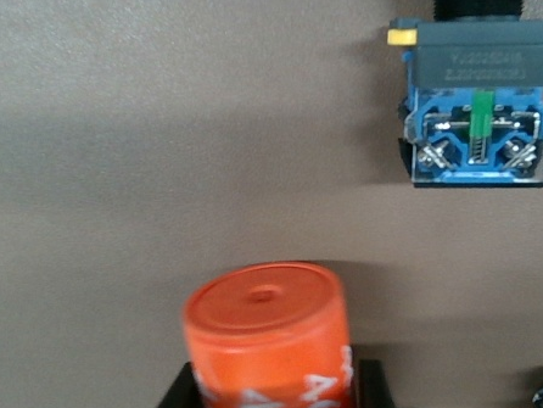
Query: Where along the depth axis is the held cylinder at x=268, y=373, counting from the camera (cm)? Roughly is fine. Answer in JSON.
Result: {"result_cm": 12}
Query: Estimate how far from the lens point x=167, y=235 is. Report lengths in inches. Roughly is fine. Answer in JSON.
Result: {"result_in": 6}
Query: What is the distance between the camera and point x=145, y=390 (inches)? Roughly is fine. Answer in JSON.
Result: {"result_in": 7}
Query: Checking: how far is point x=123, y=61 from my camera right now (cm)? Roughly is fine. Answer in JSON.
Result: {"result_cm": 15}
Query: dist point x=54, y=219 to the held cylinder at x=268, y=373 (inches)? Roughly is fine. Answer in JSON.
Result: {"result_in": 4}
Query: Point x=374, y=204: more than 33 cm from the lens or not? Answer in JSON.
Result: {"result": false}
